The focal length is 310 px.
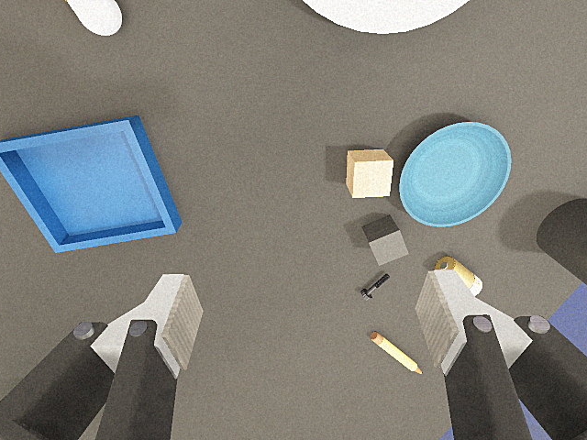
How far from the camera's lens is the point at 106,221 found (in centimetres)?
31.0

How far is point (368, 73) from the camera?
0.833 ft

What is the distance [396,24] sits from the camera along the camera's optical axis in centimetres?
22.1

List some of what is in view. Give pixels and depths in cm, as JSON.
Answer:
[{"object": "cube", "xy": [369, 173], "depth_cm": 26.1}, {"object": "bowl", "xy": [455, 174], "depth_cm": 29.5}, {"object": "bulb", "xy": [98, 15], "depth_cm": 21.0}, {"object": "bolt", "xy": [375, 286], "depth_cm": 35.4}, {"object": "tray", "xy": [89, 183], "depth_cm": 29.1}, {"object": "battery", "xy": [462, 271], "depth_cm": 33.0}]

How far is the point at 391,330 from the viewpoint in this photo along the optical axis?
0.40 meters

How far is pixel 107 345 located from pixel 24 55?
271 millimetres

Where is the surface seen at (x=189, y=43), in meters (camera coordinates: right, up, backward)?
(-0.079, 0.135, -0.241)

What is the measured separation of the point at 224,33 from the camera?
23.8 cm

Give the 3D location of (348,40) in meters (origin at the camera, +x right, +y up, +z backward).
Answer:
(0.043, 0.140, -0.242)

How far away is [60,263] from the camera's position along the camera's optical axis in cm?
33.6

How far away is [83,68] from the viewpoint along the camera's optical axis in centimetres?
24.8

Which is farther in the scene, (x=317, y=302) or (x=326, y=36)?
(x=317, y=302)

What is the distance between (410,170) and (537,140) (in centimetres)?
12.3

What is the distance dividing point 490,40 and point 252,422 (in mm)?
570

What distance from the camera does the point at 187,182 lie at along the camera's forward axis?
0.30 m

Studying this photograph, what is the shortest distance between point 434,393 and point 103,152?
1.779 feet
